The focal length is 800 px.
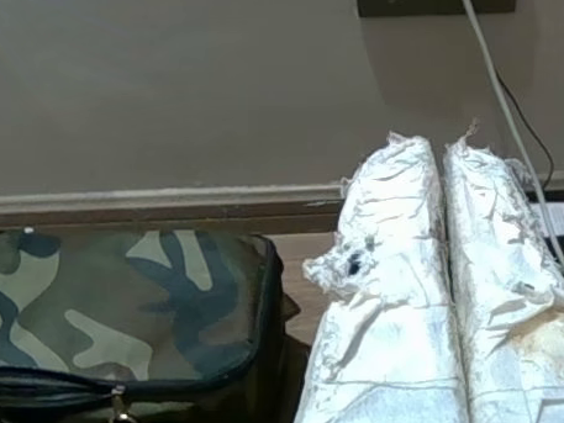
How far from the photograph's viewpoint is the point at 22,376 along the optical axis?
29.51 inches

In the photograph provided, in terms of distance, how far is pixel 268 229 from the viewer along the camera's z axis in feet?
3.614

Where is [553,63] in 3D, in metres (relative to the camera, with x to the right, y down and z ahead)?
(0.320, -0.174, 0.909)

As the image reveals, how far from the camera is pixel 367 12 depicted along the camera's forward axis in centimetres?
87.9

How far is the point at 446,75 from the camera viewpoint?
0.931m

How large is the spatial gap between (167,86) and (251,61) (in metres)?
0.109

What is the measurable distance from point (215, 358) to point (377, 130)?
0.385 metres

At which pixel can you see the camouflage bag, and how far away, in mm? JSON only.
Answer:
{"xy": [106, 311], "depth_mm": 792}

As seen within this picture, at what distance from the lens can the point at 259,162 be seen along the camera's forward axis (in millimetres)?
1041

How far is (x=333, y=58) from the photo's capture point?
3.042 feet

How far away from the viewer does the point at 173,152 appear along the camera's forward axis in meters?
1.042

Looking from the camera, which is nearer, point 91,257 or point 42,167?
point 91,257

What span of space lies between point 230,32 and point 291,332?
364mm

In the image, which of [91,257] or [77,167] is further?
[77,167]

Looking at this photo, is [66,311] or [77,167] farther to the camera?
[77,167]

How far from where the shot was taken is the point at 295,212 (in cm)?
108.1

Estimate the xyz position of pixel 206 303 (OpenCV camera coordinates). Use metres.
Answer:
(-0.070, 0.090, 0.785)

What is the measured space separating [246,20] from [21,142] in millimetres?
345
